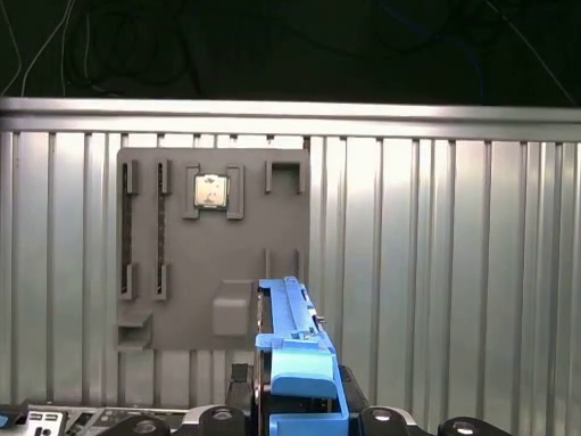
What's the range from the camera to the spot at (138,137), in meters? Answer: 0.477 m
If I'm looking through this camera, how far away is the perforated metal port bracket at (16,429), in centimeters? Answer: 35.1 cm
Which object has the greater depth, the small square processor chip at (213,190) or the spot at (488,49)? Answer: the spot at (488,49)
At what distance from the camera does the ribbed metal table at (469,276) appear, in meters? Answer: 0.504 m
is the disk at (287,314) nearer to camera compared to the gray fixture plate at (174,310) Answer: yes
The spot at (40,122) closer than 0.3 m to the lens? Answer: no
